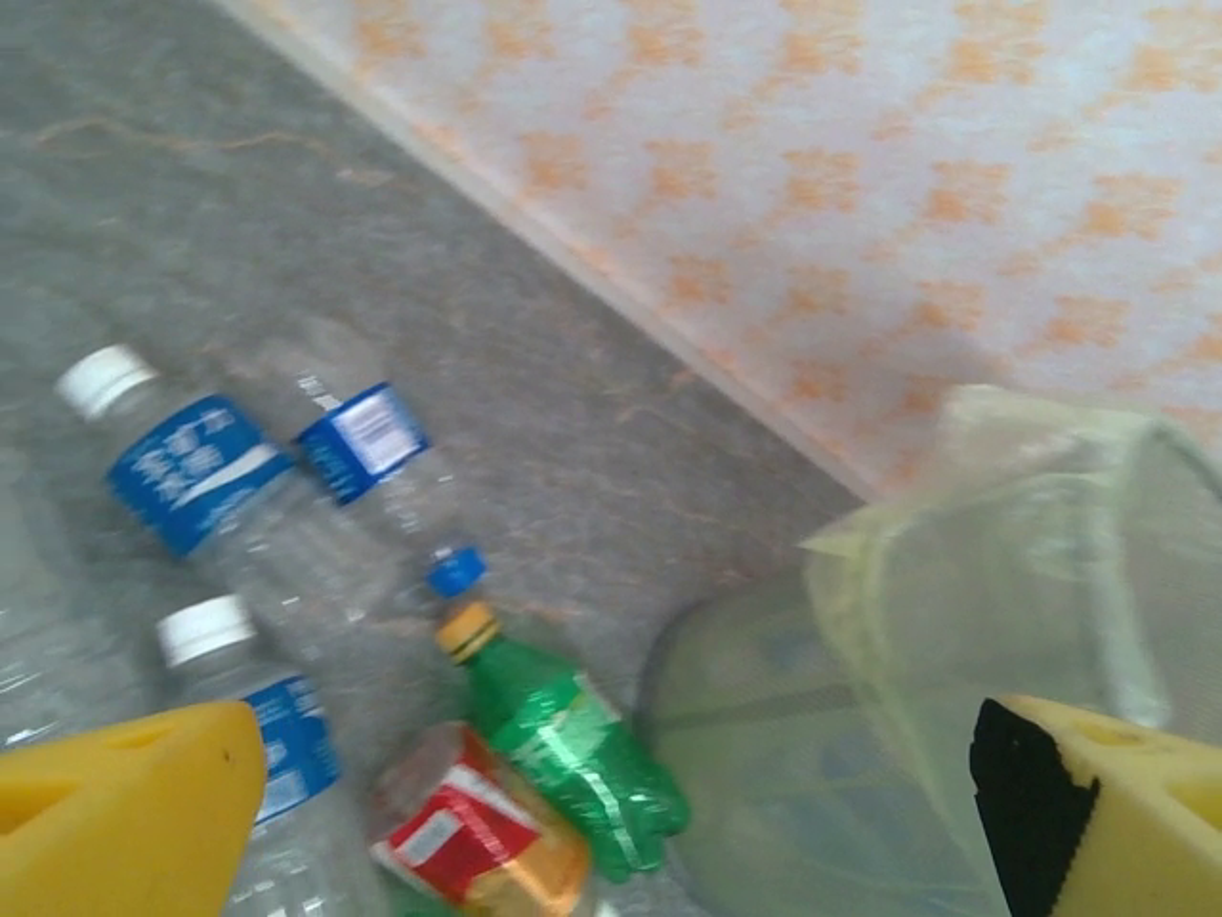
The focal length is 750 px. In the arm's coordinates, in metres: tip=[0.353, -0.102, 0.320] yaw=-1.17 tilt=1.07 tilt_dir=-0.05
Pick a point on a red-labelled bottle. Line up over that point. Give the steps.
Red-labelled bottle: pixel (468, 841)
Going straight down, the gripper lands at: (170, 803)
Offset right in the image ≈ 0.109 m
Offset up in the image ≈ -0.014 m
Image right, in the arm's axes = (cos(yaw), sin(yaw)) = (cos(-1.17), sin(-1.17)) = (0.390, -0.921)
Image up, in the arm's axes = (-sin(yaw), cos(yaw)) = (0.921, 0.390)
Move = offset right * image right + offset up * image up = 0.109 * (0.390, -0.921) + (-0.014) * (0.921, 0.390) = (0.030, -0.106) m
New position = tip + move = (0.353, -0.102) + (0.030, -0.106) = (0.383, -0.208) m
Distance to move = sqrt(0.030^2 + (-0.106)^2) = 0.110 m
Lined up before the move (within 0.02 m)? 0.110 >= 0.02, so no
